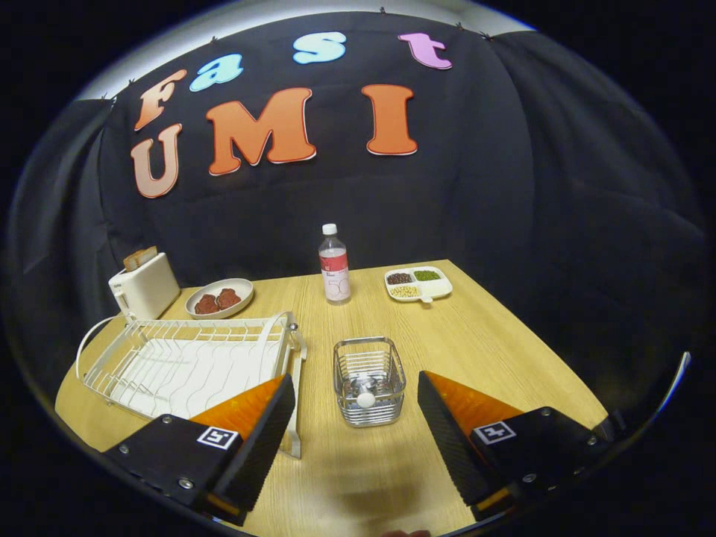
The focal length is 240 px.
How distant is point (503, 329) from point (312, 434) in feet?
1.182

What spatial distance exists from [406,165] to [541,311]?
0.771 meters

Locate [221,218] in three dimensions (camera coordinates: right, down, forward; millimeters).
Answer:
(-425, -186, 669)

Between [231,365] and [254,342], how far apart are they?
0.232 ft

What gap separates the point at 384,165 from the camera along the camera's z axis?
2.134 ft

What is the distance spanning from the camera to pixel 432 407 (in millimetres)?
103

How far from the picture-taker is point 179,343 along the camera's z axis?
37.5 cm

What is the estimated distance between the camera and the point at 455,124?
59.7cm

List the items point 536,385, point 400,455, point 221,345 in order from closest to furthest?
point 400,455
point 536,385
point 221,345

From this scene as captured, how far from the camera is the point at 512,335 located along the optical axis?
1.135 ft

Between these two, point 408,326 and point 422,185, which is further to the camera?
point 422,185

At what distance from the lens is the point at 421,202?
70.2 cm

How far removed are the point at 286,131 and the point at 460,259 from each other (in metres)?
0.723

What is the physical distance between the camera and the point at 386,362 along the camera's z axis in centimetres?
28.8

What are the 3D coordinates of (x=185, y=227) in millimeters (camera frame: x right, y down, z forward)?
(-581, -168, 667)

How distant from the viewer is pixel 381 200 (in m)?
0.693

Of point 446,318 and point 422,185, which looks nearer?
point 446,318

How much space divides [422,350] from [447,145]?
671 millimetres

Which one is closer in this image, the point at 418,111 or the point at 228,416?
the point at 228,416

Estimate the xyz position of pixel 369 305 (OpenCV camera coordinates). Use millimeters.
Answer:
(25, 90, 512)

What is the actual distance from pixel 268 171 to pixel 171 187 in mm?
372

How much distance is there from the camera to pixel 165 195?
2.005 ft

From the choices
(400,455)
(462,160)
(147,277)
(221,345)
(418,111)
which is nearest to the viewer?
(400,455)
